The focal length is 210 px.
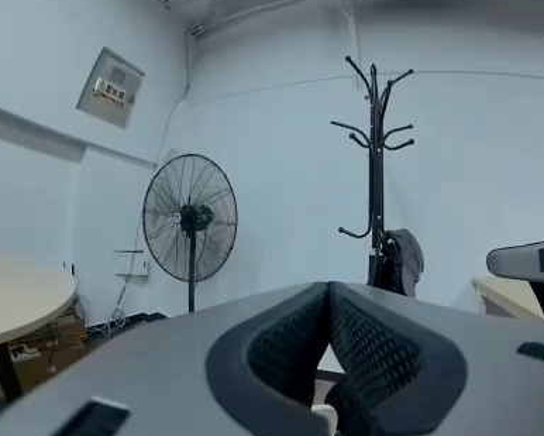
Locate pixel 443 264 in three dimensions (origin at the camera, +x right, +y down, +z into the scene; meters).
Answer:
(0.996, 0.329, 1.031)

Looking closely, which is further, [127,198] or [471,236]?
[127,198]

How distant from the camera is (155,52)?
1.72 m

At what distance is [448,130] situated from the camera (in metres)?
1.00

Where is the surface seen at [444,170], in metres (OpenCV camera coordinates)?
(1.062, -0.267, 1.025)

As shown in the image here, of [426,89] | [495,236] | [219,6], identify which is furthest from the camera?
[219,6]

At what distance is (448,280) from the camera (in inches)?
39.84

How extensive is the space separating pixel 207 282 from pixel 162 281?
604 millimetres

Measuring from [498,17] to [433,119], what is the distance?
4.618ft

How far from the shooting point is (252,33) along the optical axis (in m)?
1.79

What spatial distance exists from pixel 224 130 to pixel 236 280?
1246 mm

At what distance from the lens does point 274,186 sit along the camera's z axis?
1.56 metres

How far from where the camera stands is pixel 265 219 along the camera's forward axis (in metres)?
1.59

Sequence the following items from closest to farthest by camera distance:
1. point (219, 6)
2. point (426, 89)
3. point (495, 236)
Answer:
point (495, 236), point (426, 89), point (219, 6)

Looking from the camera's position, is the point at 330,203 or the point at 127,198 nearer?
the point at 330,203

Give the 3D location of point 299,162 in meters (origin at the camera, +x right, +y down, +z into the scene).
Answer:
(0.187, -0.389, 1.479)

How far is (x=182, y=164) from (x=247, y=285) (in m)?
0.96

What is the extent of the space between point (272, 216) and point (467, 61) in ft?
6.32

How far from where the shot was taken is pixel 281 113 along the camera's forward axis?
61.83 inches

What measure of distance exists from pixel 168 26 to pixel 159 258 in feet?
7.50

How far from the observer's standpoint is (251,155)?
1670 mm

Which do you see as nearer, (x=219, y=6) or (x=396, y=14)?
(x=396, y=14)

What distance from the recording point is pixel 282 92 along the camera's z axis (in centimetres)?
157.7
